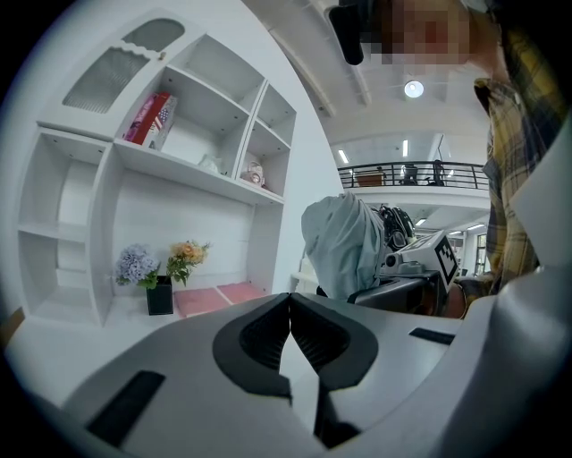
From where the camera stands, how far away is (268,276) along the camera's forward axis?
2.241ft

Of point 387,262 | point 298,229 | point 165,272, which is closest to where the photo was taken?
point 387,262

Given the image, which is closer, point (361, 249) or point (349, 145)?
point (361, 249)

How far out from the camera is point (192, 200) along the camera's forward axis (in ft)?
1.78

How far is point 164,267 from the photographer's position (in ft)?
1.48

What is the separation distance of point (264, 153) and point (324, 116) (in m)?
5.08

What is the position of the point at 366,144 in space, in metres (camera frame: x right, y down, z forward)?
(2.789, -2.890, 3.871)

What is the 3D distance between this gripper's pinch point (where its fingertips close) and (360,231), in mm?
79

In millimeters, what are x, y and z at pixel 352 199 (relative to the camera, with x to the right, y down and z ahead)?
(67, -28, 127)

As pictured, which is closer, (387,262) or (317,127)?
(387,262)

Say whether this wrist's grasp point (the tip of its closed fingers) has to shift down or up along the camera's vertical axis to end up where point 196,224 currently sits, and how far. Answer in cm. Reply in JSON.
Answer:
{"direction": "up", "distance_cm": 6.8}

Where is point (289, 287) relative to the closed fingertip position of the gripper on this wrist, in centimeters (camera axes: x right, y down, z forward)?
(1.3, 49.6, 105.5)

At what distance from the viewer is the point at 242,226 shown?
0.76 m

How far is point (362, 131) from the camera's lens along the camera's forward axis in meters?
3.66

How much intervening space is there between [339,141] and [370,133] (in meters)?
1.12

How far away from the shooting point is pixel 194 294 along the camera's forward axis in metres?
0.50

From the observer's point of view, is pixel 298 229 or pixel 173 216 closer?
pixel 173 216

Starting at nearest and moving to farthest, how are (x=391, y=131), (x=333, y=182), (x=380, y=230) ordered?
(x=380, y=230), (x=333, y=182), (x=391, y=131)

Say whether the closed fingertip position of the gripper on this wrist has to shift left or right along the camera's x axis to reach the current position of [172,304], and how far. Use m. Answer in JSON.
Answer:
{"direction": "left", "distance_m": 0.405}

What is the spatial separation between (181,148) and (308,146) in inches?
46.82

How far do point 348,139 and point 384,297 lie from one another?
539.2 cm

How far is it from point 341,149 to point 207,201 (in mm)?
5244

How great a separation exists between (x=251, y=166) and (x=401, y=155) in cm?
539.0

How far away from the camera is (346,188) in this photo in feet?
12.93

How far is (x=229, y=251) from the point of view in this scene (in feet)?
2.31

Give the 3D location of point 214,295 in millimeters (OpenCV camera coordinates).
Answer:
(-333, 314, 536)

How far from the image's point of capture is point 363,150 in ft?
13.26
